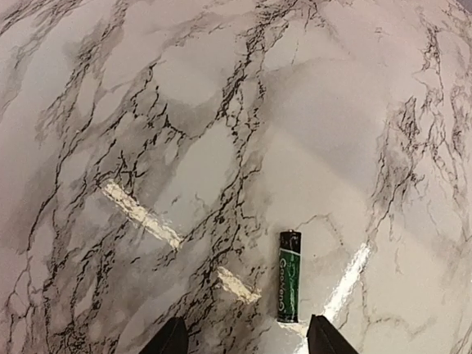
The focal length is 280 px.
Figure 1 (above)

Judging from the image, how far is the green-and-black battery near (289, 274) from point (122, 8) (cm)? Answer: About 19.7 centimeters
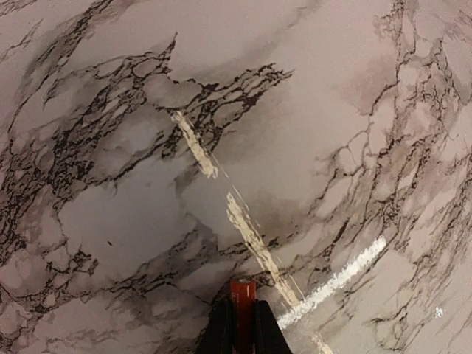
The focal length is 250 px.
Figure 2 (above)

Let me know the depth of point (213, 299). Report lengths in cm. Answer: About 9.7 centimeters
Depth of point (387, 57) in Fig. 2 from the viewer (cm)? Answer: About 11.8 centimeters
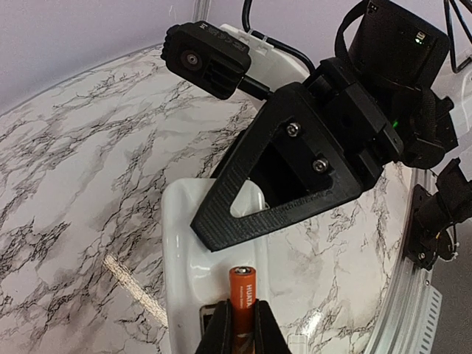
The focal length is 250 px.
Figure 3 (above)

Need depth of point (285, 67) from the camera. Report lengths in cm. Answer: About 14.0 centimeters
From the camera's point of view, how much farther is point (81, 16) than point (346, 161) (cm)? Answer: About 26.1 centimeters
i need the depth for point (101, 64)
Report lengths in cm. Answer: About 48.6 centimeters
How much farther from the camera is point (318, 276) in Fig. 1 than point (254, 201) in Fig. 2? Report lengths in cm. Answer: 2.3 centimeters
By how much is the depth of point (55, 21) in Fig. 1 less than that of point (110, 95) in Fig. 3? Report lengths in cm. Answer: 26.1 centimeters
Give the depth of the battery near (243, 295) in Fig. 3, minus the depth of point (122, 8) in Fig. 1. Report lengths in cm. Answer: -7.5 centimeters
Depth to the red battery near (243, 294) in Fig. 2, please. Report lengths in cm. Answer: About 8.9 centimeters
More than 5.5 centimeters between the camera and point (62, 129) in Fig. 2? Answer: Yes
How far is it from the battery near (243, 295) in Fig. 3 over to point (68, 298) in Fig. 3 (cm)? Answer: About 23.7 centimeters
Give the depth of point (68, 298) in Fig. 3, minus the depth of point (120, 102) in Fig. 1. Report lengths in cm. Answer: 6.7 centimeters
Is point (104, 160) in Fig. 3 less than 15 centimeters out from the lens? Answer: No
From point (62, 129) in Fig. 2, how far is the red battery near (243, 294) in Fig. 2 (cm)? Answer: About 10.6 centimeters
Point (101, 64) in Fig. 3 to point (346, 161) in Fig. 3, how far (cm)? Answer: About 60.0 centimeters
